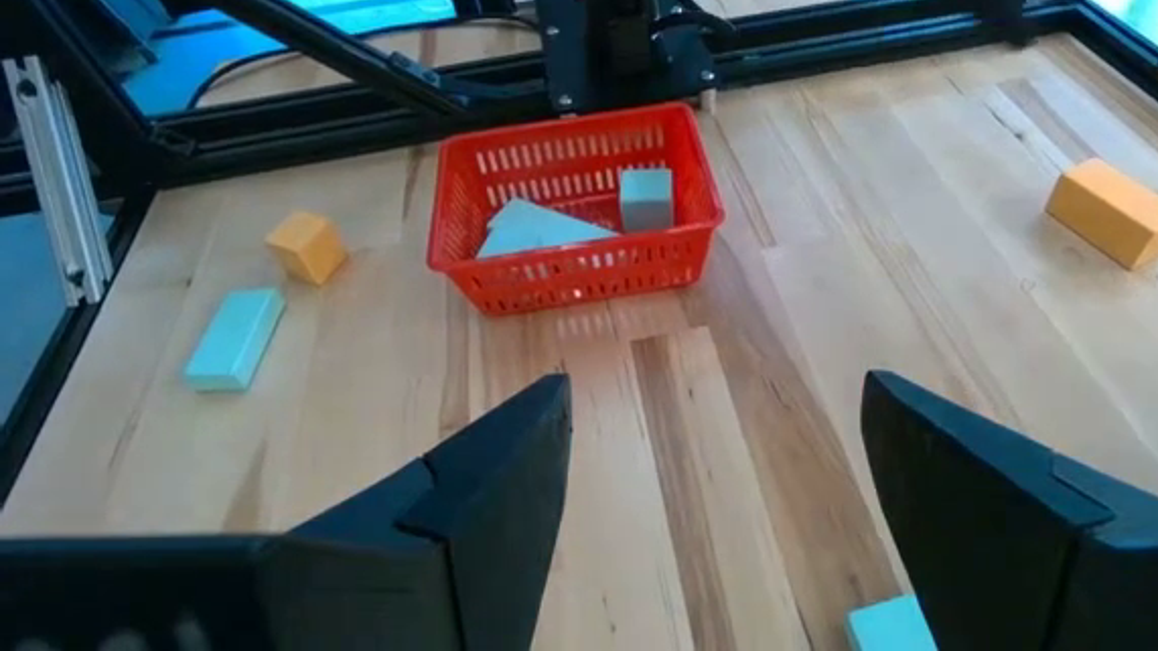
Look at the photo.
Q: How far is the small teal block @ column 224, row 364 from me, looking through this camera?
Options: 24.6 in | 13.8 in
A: 13.8 in
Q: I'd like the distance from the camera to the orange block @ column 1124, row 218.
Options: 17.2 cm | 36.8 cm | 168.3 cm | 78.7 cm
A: 36.8 cm
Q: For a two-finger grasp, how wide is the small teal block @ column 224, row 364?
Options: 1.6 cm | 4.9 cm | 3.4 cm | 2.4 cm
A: 3.4 cm
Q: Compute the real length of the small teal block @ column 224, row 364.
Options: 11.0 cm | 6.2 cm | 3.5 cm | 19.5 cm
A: 6.2 cm
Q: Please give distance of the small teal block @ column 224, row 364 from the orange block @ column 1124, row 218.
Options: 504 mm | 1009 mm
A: 504 mm
